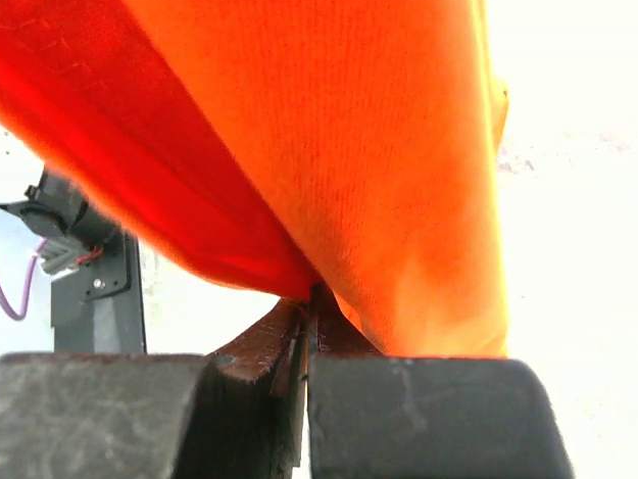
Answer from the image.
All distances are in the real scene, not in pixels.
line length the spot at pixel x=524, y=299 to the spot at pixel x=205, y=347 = 350 mm.
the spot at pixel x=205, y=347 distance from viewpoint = 464 mm.
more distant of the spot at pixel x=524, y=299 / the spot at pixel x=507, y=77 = The spot at pixel x=507, y=77.
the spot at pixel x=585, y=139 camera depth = 451 mm.
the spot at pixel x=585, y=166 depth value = 439 mm.
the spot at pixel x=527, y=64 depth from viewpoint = 503 mm.
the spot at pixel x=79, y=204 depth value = 486 mm.
